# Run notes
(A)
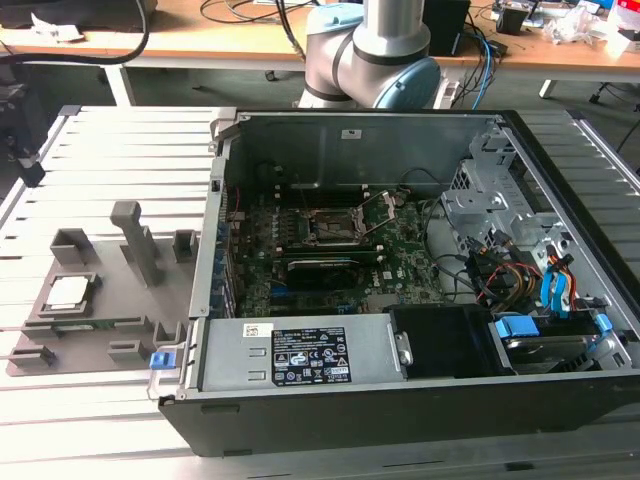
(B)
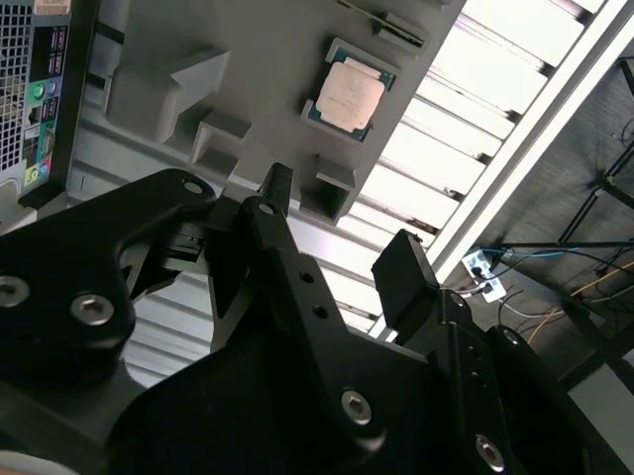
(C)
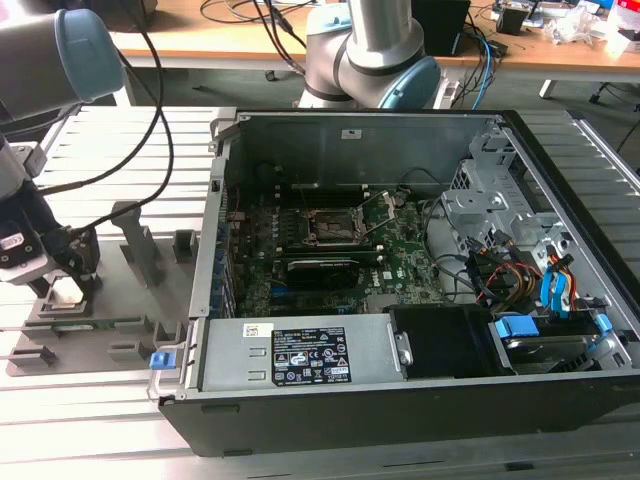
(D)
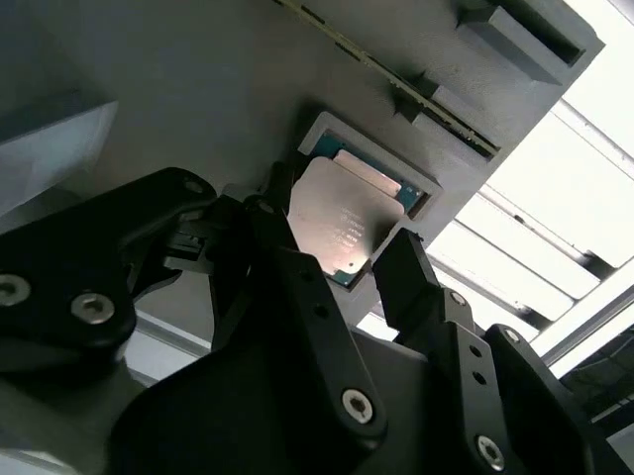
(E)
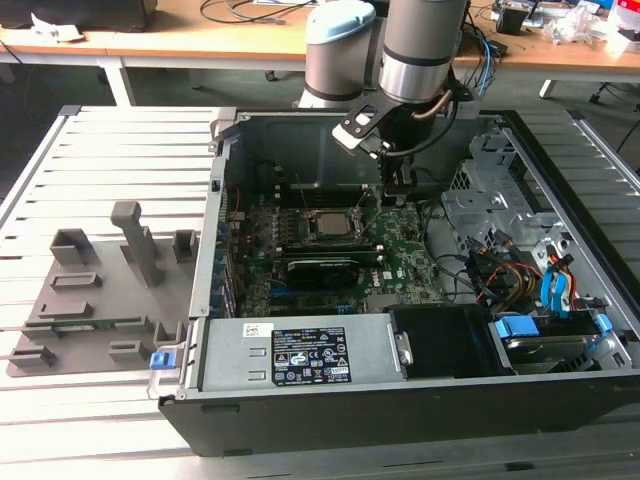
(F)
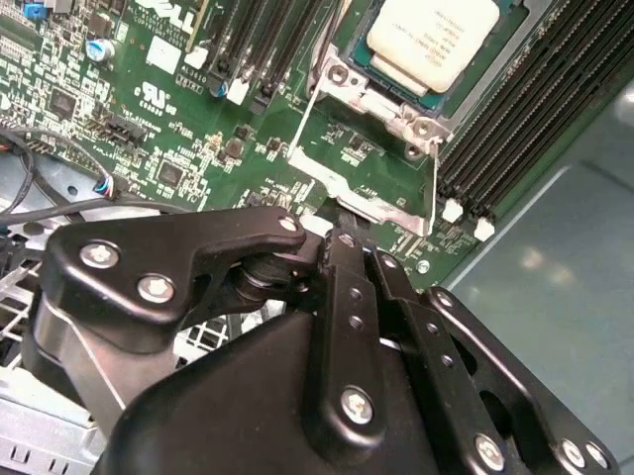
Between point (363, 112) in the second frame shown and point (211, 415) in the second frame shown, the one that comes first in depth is point (211, 415) in the second frame shown.
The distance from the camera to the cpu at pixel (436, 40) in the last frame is 16.4 centimetres.
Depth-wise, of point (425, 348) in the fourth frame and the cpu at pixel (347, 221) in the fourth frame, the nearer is point (425, 348) in the fourth frame.
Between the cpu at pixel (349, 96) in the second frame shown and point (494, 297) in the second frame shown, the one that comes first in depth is the cpu at pixel (349, 96) in the second frame shown.
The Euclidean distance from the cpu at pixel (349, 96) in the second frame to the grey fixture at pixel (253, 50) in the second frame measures 8.0 centimetres.
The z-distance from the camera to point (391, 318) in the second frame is 13.1 centimetres.
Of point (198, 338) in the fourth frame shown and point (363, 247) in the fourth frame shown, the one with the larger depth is point (198, 338) in the fourth frame shown.
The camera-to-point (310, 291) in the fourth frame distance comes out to 8.3 centimetres.
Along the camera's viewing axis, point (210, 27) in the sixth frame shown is 15.4 centimetres out.
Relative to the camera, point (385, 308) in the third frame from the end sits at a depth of 13.5 centimetres.
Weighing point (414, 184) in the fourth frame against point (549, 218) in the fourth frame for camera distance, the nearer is point (414, 184) in the fourth frame.
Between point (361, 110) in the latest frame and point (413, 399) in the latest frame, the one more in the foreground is point (413, 399) in the latest frame.
